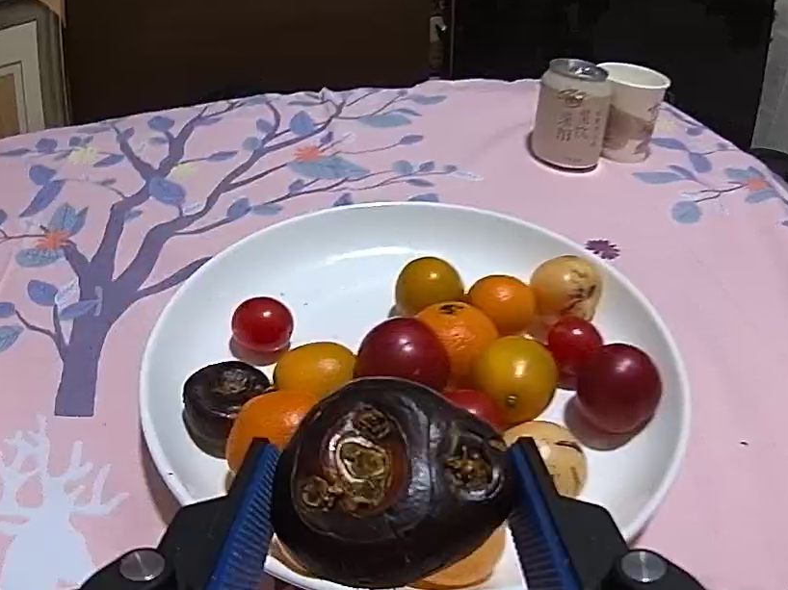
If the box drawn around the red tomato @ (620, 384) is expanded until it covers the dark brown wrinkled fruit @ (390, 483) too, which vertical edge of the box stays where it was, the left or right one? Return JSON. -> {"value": "right"}
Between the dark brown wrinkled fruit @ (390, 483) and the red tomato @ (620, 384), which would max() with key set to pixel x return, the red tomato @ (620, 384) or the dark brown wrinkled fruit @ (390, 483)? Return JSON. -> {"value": "the red tomato"}
